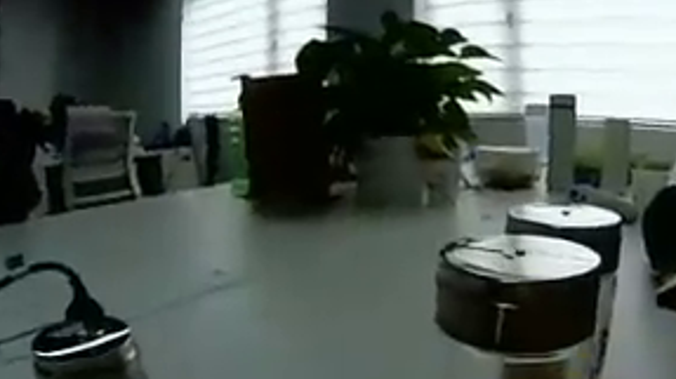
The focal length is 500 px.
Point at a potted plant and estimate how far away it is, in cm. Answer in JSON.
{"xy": [399, 88], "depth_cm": 89.4}
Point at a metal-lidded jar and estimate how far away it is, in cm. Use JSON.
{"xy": [90, 370], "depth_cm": 14.6}
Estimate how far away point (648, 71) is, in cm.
205.8
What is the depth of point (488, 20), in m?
2.488
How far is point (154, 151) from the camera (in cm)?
291.1
